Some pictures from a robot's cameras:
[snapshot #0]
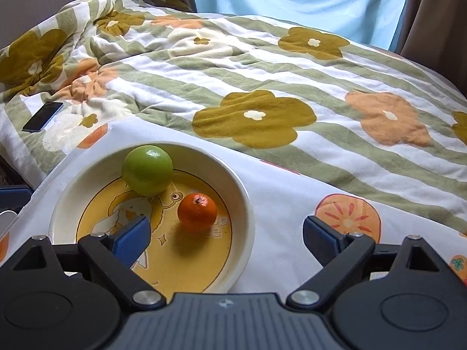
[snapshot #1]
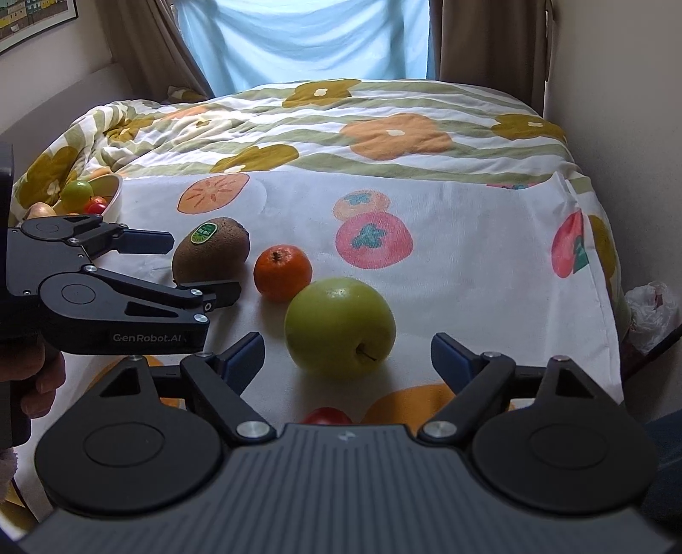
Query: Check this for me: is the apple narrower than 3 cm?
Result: No.
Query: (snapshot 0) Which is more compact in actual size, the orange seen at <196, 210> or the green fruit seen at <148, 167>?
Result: orange
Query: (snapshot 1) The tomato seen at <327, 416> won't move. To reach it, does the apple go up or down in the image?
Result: down
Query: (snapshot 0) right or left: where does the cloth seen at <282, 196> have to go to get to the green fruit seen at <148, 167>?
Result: left
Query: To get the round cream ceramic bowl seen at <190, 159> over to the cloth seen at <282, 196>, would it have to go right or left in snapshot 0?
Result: right
